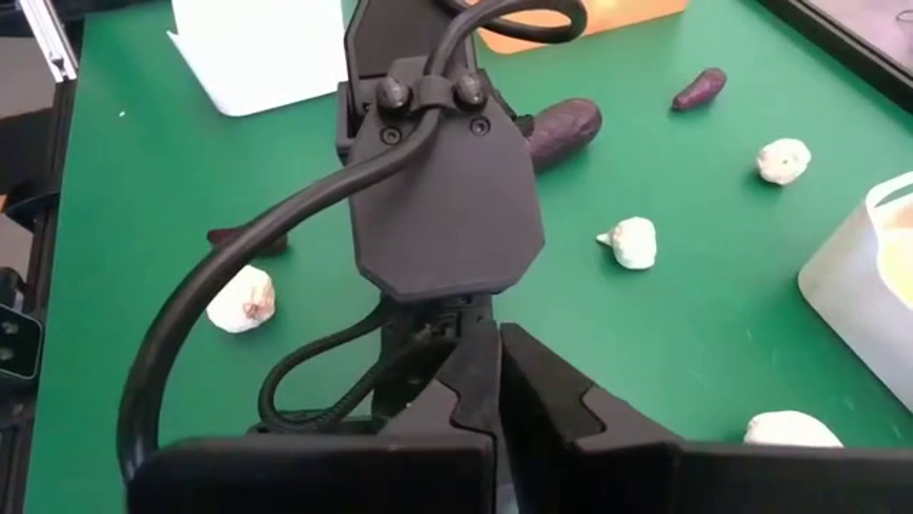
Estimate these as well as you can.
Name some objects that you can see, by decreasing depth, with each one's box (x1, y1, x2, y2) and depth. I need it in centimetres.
1. purple eggplant: [672, 67, 728, 111], 40.8 cm
2. purple eggplant: [528, 99, 602, 173], 35.6 cm
3. white garlic bulb: [756, 138, 812, 186], 35.4 cm
4. purple eggplant: [207, 226, 288, 257], 32.9 cm
5. white garlic bulb: [596, 217, 658, 270], 31.4 cm
6. white garlic bulb: [207, 266, 275, 333], 28.0 cm
7. white container: [799, 171, 913, 411], 28.0 cm
8. white garlic bulb: [745, 411, 843, 447], 24.0 cm

